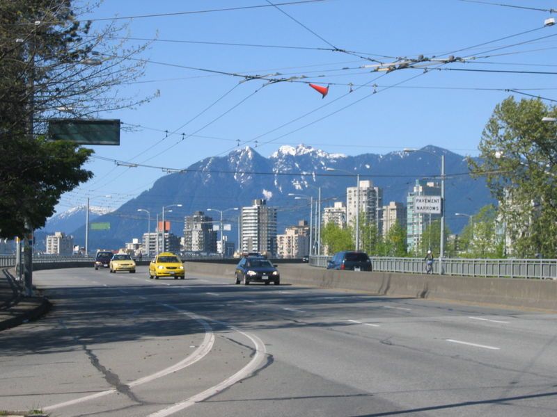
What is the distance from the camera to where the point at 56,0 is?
19.5 metres

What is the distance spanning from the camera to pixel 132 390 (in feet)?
37.5

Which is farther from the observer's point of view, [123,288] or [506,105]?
[506,105]

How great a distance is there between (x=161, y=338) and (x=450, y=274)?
50866mm

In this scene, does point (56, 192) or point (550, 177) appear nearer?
point (56, 192)

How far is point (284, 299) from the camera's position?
33438 millimetres

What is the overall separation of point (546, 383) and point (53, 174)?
66.7 ft

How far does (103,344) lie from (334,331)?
17.2ft

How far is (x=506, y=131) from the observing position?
68562 millimetres

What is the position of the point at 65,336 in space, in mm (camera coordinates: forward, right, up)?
(19781, -4882, -2923)

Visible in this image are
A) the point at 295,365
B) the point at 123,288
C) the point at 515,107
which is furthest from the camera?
the point at 515,107

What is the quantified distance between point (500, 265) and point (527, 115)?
44.4ft

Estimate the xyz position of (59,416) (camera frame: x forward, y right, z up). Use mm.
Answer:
(9648, -2443, -2327)

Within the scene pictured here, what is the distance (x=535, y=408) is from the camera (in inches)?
383

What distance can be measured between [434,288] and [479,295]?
351 cm

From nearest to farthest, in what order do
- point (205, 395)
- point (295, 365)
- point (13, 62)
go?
point (205, 395)
point (295, 365)
point (13, 62)

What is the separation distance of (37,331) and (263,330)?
5.50 m

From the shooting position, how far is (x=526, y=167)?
69.8 m

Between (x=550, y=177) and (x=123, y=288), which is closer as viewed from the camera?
(x=123, y=288)

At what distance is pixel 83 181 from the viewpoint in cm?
3098

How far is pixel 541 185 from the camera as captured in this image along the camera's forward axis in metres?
68.1

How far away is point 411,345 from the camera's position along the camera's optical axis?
16.6 meters

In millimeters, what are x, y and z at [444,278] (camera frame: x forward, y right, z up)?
(33844, 6499, -2739)
